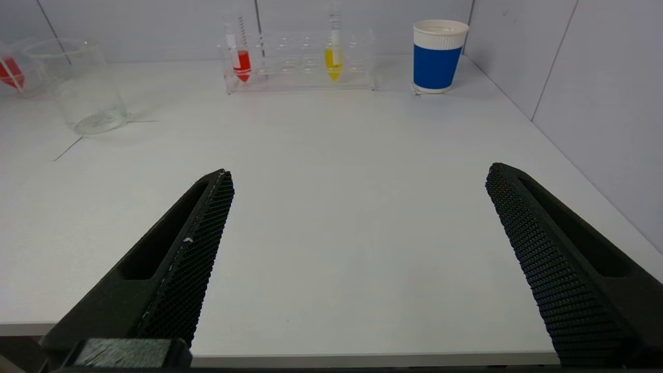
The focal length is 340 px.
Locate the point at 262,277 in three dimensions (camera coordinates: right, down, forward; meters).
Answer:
(-0.054, 0.066, 0.256)

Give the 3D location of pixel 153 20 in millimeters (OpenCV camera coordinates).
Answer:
(-341, -321, 632)

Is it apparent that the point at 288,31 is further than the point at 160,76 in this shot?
Yes

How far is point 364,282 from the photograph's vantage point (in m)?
0.250

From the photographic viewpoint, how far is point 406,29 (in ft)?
2.114

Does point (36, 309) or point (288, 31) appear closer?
point (36, 309)

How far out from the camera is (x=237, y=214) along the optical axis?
31.4 cm

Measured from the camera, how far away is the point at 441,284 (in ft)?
0.813

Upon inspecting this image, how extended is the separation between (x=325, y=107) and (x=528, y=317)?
0.363 metres

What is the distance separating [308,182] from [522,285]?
209mm

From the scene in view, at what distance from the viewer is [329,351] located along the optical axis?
209mm

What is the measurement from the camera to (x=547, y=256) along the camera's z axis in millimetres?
87

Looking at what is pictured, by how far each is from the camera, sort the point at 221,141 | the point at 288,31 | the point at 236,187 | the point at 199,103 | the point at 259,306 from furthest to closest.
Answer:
the point at 288,31 → the point at 199,103 → the point at 221,141 → the point at 236,187 → the point at 259,306

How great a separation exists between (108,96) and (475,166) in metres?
0.465

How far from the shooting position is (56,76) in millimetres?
391

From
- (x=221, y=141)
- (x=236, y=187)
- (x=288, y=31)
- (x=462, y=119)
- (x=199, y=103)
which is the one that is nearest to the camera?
(x=236, y=187)

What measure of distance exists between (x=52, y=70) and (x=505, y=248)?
51.1 centimetres

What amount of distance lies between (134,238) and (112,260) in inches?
1.01

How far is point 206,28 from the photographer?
641mm

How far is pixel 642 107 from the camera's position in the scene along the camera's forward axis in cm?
28.0

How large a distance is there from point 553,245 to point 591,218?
0.276m

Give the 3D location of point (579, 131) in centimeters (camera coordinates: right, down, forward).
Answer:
(26.0, -6.3, 35.4)

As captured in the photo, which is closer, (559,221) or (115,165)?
(559,221)
